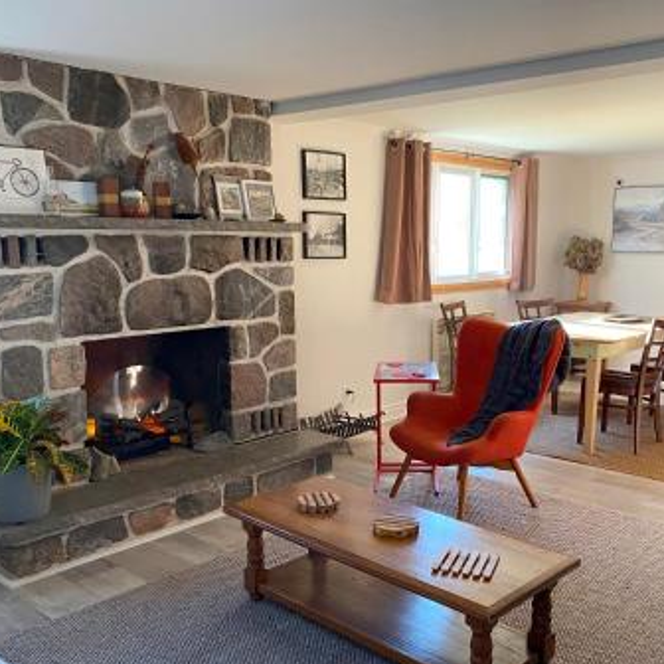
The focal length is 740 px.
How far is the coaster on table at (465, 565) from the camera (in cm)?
223.2
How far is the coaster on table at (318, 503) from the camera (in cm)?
267.7
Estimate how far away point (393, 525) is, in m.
2.471
